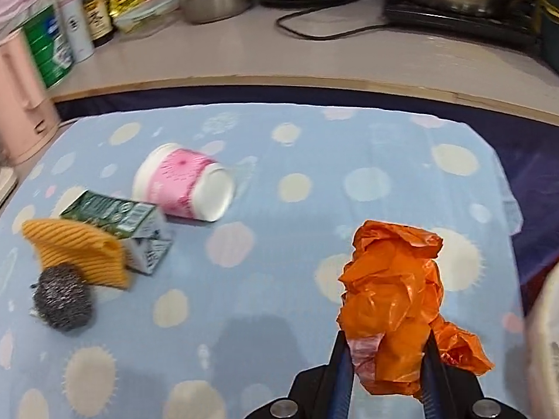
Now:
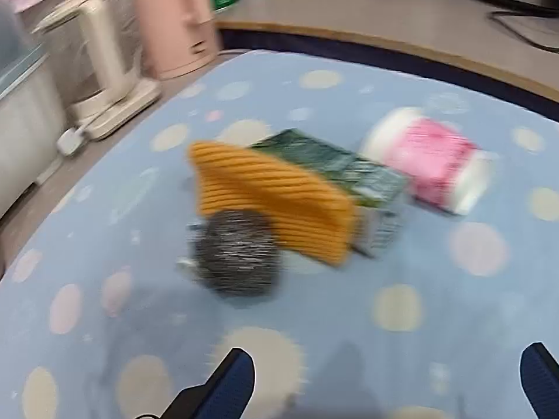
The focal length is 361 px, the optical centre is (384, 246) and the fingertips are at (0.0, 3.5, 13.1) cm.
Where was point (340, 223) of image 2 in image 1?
[112, 255]
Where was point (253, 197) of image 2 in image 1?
[65, 252]
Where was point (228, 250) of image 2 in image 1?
[49, 296]
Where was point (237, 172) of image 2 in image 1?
[49, 238]
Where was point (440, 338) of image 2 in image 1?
[204, 324]
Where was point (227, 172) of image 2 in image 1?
[45, 240]
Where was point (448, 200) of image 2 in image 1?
[195, 212]
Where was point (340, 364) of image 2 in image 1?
[137, 362]
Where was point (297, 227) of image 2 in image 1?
[93, 266]
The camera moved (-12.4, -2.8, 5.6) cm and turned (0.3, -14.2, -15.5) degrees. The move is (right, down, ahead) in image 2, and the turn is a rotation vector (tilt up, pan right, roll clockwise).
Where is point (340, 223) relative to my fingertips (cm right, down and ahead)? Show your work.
In image 1: (112, 255)
Lens distortion: too large to triangulate
Estimated depth ≈ 21.6 cm
Right of the camera = (x - centre x) × depth / focal length = (340 - 384) × 21.6 / 361 = -2.6 cm
Down from the camera = (y - centre y) × depth / focal length = (223 - 246) × 21.6 / 361 = -1.4 cm
Offset = (right, down, depth) - fingertips = (-2.6, -1.4, 21.6) - (0.0, 3.5, 13.1) = (-2.6, -4.9, 8.5) cm
Between the fingers? no
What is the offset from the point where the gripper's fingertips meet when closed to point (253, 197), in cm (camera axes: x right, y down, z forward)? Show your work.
In image 1: (65, 252)
Lens distortion: too large to triangulate
Estimated depth ≈ 23.7 cm
Right of the camera ≈ -9.1 cm
Down from the camera ≈ -3.4 cm
Offset = (right, down, depth) - fingertips = (-9.1, -3.4, 23.7) - (0.0, 3.5, 13.1) = (-9.1, -6.9, 10.6) cm
Between the fingers? no
